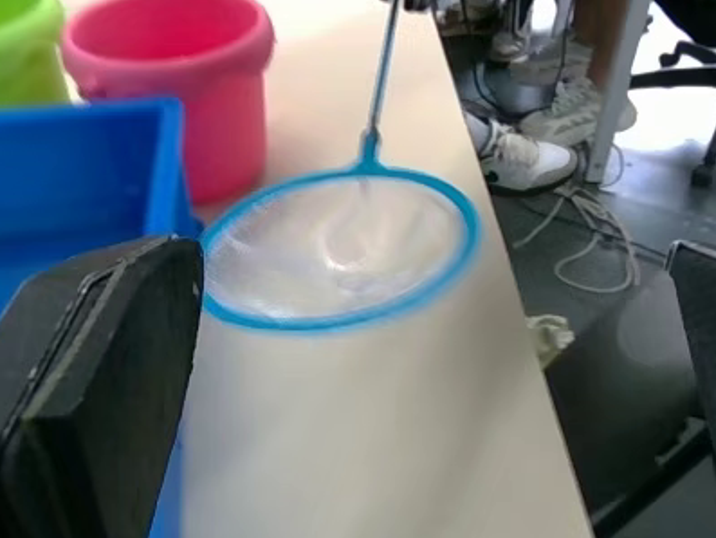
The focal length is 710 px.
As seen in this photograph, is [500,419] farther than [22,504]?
Yes

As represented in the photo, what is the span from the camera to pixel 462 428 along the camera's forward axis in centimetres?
27.6

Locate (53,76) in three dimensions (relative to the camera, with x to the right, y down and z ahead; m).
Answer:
(-0.171, -0.107, 0.404)

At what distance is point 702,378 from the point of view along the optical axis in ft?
0.29

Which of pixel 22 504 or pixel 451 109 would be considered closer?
pixel 22 504

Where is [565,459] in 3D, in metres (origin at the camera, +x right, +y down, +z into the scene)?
(0.081, 0.075, 0.269)

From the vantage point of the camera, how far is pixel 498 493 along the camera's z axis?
256mm

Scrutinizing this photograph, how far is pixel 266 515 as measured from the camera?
24.8 cm

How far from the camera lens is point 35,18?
15.04 inches

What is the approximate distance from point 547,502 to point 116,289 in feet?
0.73

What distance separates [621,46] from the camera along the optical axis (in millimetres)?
1291

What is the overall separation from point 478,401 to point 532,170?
46.80 inches

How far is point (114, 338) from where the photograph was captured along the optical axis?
6.5cm

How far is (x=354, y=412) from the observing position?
27.8 cm

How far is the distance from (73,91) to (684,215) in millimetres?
1294

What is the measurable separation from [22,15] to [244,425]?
29.5 cm

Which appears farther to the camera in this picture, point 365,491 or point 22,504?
point 365,491

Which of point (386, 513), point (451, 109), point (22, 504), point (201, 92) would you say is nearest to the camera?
point (22, 504)

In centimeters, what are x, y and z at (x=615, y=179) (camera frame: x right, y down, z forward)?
(56.3, -19.6, 152.4)

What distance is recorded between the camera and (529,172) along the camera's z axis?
1407 millimetres

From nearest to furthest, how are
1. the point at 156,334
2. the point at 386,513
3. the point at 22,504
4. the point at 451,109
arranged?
the point at 22,504 < the point at 156,334 < the point at 386,513 < the point at 451,109

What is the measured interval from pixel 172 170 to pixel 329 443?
0.13 m
